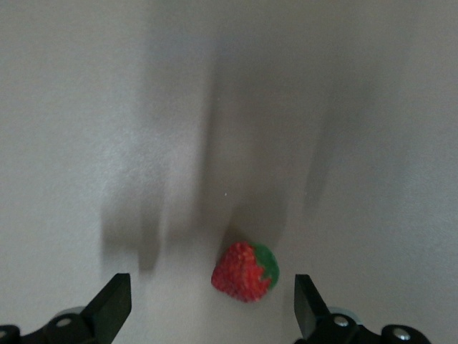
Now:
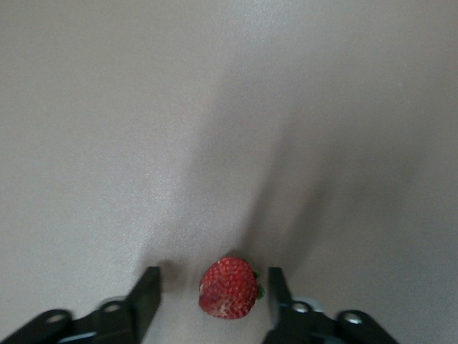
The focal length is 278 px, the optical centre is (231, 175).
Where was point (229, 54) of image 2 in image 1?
out of view
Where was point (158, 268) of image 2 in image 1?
on the gripper
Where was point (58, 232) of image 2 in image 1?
out of view
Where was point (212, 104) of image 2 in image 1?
out of view
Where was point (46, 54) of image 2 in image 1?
out of view
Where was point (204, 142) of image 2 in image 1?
out of view
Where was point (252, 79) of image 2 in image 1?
out of view
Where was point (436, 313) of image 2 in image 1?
[382, 81]
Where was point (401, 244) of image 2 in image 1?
[341, 18]
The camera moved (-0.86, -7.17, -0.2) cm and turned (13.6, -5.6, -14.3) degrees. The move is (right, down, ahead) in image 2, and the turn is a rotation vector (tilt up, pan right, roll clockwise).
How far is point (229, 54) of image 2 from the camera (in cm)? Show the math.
In image 1: out of view, so can't triangulate
Estimated depth ~ 17.0 cm
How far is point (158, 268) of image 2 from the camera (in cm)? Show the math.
In image 1: it moves with the camera, so can't triangulate
Estimated depth ~ 15.8 cm
